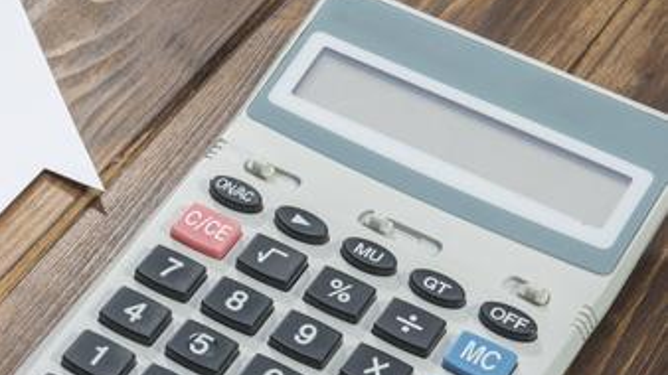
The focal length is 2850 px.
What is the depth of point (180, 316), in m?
0.591
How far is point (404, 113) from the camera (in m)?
0.622
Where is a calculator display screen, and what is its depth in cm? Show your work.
Pixel: (463, 143)
Edges: (305, 75), (617, 206)
Apparent size = √((617 − 305)² + (206 − 75)²) = 338 px
True size ≈ 7.3 cm
Distance = focal length × true size / apparent size = 2850 × 7.3 / 338 = 61.6 cm
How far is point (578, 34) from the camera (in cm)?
66.3
